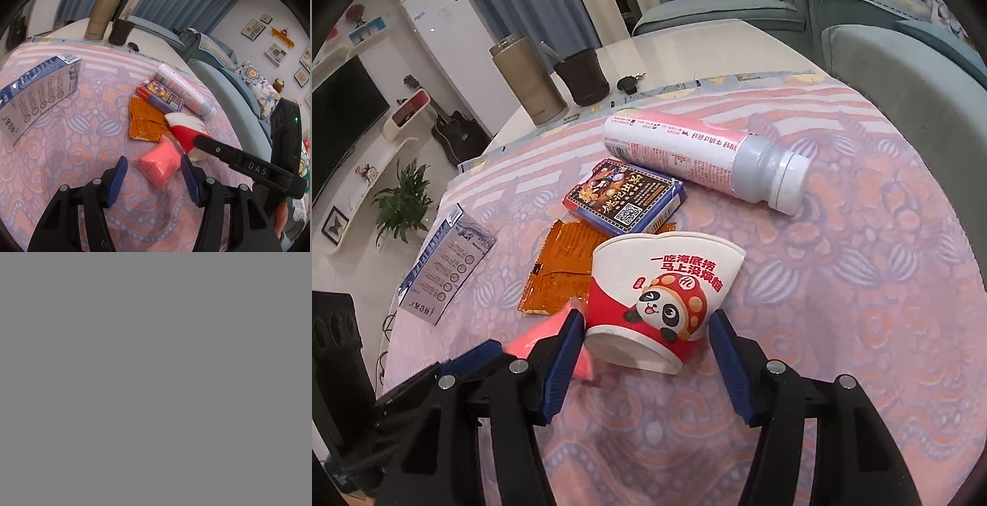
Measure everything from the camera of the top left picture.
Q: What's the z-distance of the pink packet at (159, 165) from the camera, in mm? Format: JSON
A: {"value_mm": 124}
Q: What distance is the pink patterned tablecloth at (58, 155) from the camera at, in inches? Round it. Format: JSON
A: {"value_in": 4}
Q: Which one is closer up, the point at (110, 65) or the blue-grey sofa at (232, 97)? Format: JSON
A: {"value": "point at (110, 65)"}
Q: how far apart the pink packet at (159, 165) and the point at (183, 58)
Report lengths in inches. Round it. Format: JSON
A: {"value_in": 49}
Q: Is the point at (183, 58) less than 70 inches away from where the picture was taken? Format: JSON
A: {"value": true}
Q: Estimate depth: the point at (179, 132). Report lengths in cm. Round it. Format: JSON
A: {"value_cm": 17}
